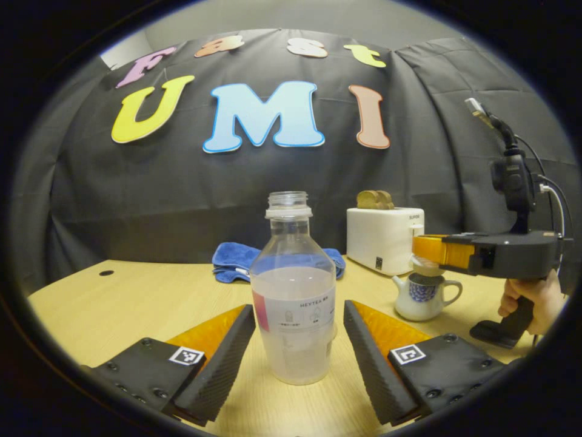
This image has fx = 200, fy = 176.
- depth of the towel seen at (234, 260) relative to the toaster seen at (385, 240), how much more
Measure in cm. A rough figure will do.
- Roughly 9 cm
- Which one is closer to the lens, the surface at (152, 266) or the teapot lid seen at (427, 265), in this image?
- The teapot lid seen at (427, 265)
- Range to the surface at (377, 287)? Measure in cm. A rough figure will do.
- Roughly 37 cm
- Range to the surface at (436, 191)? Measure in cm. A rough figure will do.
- Roughly 54 cm
